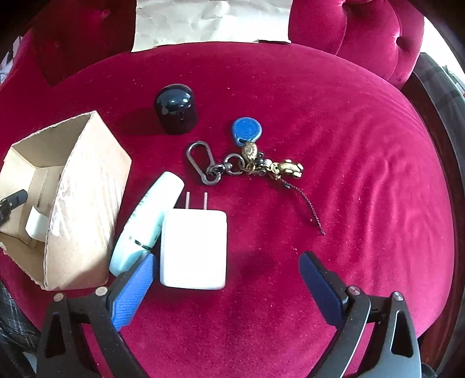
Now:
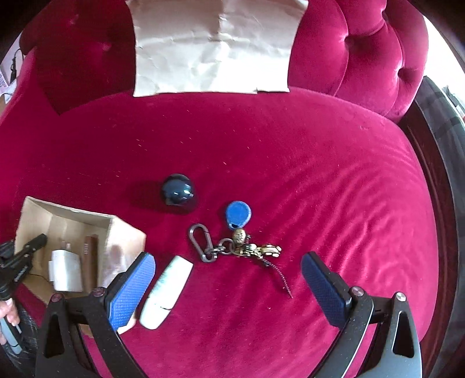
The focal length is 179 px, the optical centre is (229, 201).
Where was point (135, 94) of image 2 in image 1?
[133, 50]
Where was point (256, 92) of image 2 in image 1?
[257, 41]
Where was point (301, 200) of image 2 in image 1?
[316, 123]
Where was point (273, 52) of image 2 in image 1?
[273, 11]
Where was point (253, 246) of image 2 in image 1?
[268, 161]
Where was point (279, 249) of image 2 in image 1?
[301, 167]
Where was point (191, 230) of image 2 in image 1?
[189, 149]
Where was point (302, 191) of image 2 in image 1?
[316, 116]
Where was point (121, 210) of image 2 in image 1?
hidden
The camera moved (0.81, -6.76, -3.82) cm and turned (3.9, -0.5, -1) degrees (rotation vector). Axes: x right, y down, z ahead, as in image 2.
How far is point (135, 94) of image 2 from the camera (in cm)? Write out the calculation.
In image 1: (133, 50)
Lens distortion: too large to triangulate
Estimated depth ~ 27.5 cm
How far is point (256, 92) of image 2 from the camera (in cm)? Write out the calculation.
In image 1: (257, 41)
Lens distortion: too large to triangulate
Estimated depth ~ 27.4 cm
